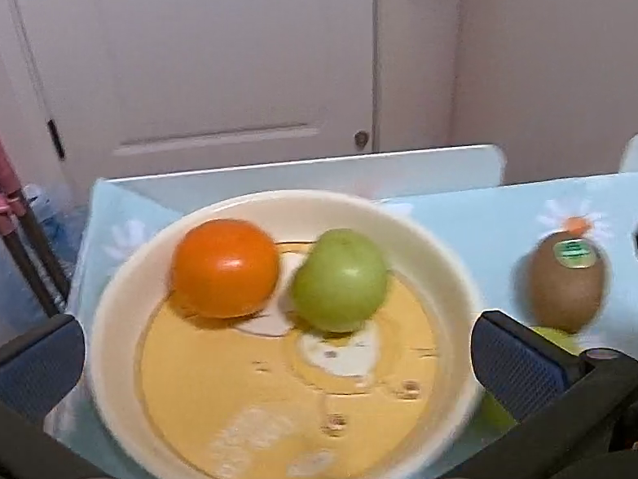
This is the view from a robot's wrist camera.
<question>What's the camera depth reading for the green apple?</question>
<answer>~297 mm</answer>
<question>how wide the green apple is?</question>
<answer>~46 mm</answer>
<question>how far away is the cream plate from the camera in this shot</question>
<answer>~311 mm</answer>
